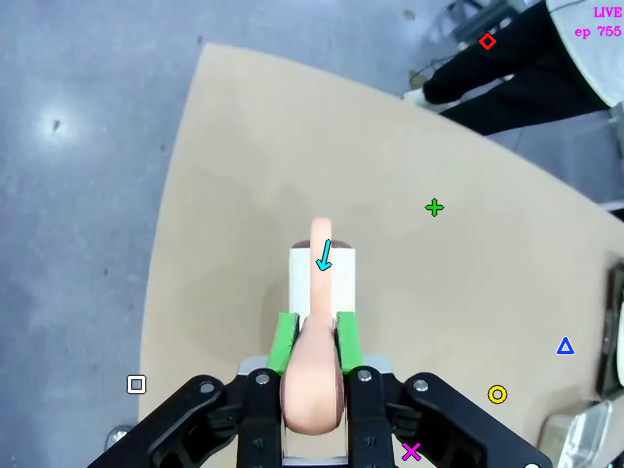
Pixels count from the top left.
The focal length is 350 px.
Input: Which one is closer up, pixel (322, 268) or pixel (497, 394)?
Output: pixel (322, 268)
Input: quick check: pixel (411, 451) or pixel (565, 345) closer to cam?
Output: pixel (411, 451)
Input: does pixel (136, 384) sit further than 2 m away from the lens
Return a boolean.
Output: false
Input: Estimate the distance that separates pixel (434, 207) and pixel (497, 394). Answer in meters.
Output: 0.24 m
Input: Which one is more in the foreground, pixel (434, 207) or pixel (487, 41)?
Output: pixel (434, 207)
